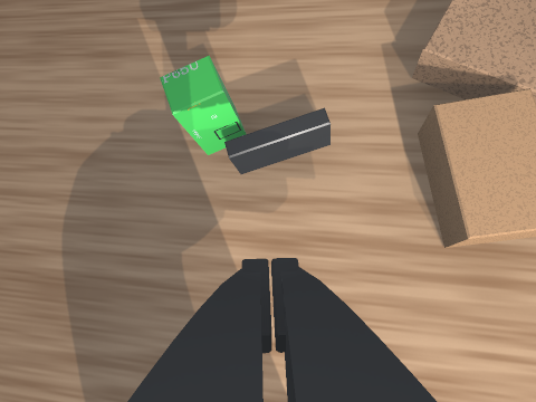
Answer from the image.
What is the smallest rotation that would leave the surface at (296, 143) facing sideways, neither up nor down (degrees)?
0°
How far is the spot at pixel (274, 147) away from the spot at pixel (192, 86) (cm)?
5.0 cm
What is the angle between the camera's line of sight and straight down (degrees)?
17°
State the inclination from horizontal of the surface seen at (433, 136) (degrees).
90°
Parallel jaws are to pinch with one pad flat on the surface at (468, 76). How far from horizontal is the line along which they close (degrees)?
0°
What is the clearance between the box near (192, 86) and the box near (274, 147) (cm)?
1.0 cm
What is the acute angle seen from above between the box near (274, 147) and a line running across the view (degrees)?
16°
